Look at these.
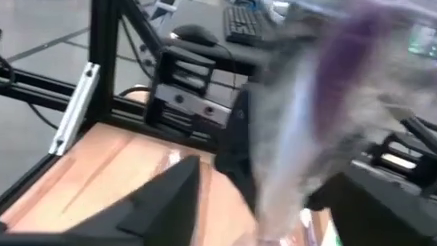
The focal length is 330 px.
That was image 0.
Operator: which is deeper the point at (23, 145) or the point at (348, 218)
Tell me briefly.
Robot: The point at (23, 145) sits farther back.
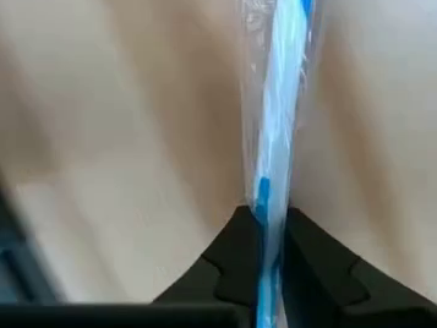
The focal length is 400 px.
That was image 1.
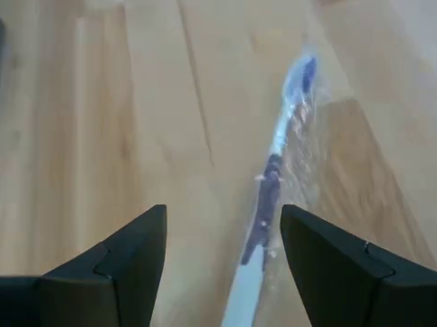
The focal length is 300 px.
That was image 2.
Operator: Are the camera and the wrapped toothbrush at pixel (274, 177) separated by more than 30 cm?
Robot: no
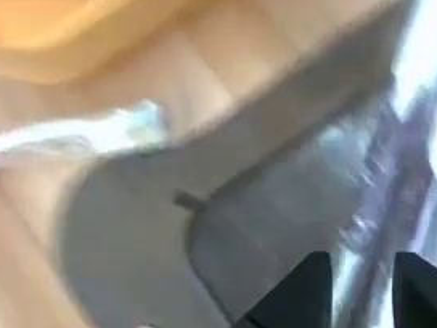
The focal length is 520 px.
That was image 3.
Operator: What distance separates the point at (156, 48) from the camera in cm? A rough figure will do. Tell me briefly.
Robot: About 23 cm from the camera.
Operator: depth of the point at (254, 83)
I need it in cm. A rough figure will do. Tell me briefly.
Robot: Somewhere near 22 cm.
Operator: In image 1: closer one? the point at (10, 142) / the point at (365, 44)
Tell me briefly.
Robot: The point at (365, 44), by the look of it.
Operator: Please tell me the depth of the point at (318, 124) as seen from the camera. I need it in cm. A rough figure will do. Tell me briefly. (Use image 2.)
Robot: It's about 17 cm away.
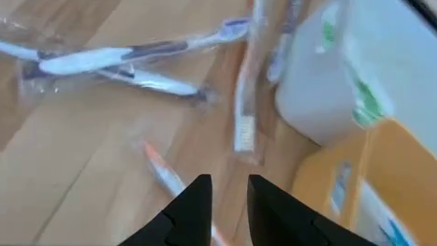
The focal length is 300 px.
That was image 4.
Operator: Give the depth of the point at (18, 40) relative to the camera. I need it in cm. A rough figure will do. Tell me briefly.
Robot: About 19 cm from the camera.
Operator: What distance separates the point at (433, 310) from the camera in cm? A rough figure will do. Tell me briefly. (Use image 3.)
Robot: Maybe 7 cm.
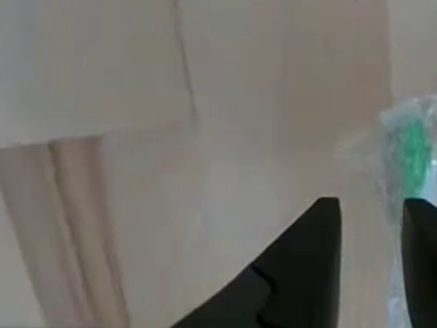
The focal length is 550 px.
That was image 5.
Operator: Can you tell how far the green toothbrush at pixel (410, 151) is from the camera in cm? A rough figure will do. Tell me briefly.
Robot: That's 13 cm.
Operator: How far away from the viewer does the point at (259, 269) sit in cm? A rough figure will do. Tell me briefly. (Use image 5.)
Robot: Roughly 7 cm from the viewpoint.
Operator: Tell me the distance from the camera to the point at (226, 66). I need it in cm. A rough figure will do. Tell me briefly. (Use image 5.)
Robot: It's about 12 cm away.
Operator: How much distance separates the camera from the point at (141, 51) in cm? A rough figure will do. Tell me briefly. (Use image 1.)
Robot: Somewhere near 10 cm.
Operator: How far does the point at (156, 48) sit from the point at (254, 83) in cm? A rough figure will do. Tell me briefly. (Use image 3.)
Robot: I get 4 cm.
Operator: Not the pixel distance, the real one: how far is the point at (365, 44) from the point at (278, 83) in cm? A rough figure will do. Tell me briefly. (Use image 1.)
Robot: My estimate is 2 cm.
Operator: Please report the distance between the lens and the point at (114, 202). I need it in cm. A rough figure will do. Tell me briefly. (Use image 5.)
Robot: About 13 cm from the camera.
